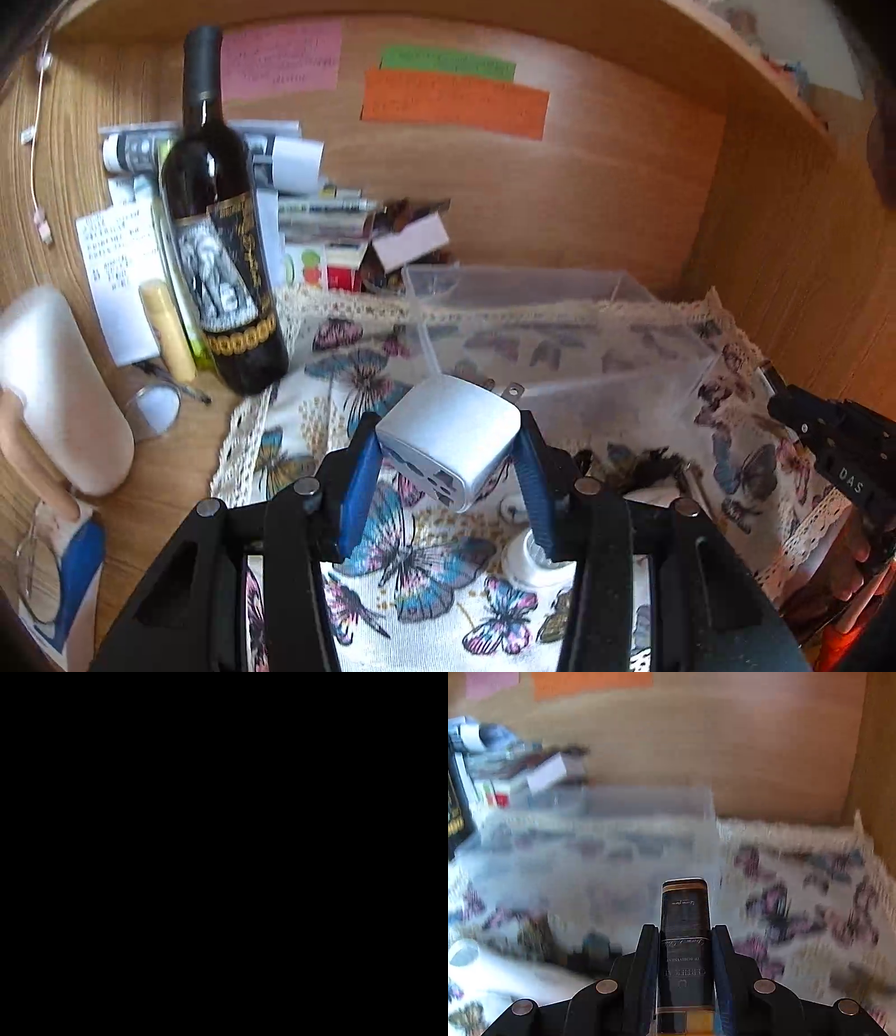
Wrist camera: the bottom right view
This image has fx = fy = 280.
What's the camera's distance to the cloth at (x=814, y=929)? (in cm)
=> Roughly 23.0 cm from the viewpoint.
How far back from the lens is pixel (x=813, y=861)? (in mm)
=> Somewhere near 319 mm.
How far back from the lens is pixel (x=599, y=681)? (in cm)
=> Around 35.2 cm.
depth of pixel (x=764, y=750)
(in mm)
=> Its depth is about 373 mm.
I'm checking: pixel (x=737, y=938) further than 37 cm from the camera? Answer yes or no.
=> no
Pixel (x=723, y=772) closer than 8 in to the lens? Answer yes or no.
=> no
